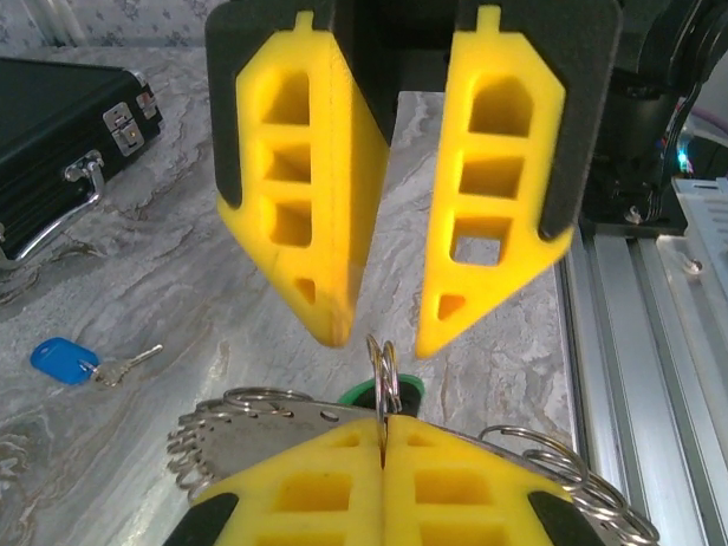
- pixel x=721, y=147 camera depth: 0.382 m.
- pixel x=608, y=463 depth estimate: 0.219 m.
- depth gap pixel x=426, y=86 vs pixel x=466, y=460: 0.061 m.
- estimated depth of pixel x=638, y=350: 0.260 m.
- camera proximity pixel x=92, y=275 vs pixel x=639, y=415: Pixel x=639, y=415.
- Distance (pixel x=638, y=350, pixel x=92, y=275): 0.362 m.
